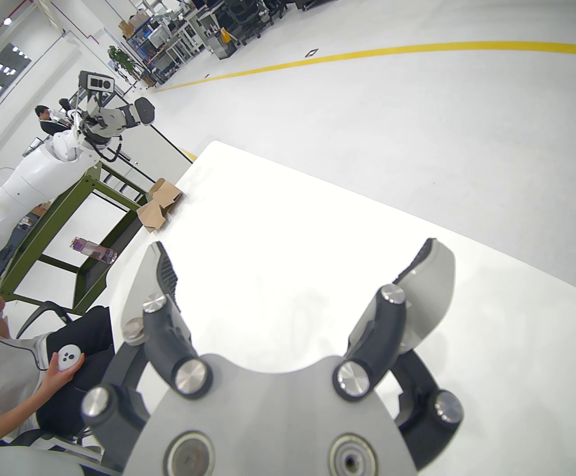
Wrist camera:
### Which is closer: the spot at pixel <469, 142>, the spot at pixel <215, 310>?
It's the spot at pixel <215, 310>.

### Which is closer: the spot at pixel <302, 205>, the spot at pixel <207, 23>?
It's the spot at pixel <302, 205>.

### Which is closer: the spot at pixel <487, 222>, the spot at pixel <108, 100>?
It's the spot at pixel <487, 222>.

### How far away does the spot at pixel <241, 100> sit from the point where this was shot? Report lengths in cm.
Around 236.4 centimeters.

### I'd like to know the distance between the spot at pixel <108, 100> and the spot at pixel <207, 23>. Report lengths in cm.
Just about 302.4 centimeters.

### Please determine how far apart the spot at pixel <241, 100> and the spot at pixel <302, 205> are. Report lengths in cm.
approx 243.9 centimeters

